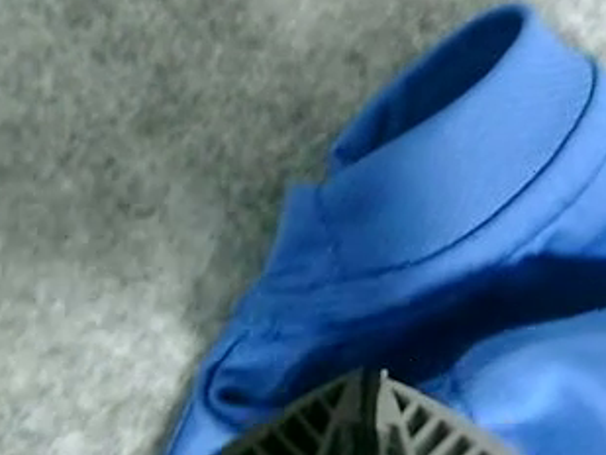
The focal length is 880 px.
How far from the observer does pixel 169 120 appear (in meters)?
0.161

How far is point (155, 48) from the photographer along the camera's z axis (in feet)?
0.533

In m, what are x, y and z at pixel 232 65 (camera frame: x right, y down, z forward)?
(-0.012, -0.029, 0.164)

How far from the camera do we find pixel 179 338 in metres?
0.155

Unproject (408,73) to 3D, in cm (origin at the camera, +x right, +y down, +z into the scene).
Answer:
(1.9, -2.8, 16.0)

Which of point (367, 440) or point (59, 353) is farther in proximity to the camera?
point (59, 353)

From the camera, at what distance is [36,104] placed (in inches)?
6.21

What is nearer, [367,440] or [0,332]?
[367,440]

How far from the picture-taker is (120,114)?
16.0 centimetres

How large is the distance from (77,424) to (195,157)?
1.94 inches

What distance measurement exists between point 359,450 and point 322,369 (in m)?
0.030

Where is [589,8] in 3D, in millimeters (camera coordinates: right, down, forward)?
(58, -45, 178)

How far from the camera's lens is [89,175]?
6.19 inches

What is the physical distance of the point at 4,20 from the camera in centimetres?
15.9

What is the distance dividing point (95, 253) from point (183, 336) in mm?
20

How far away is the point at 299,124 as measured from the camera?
16.4cm

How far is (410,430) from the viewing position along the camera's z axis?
11.4 cm

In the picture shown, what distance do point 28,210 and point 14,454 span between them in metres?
0.040

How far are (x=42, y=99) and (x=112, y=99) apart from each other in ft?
0.037

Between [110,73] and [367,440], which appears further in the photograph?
[110,73]

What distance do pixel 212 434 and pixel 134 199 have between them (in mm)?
43
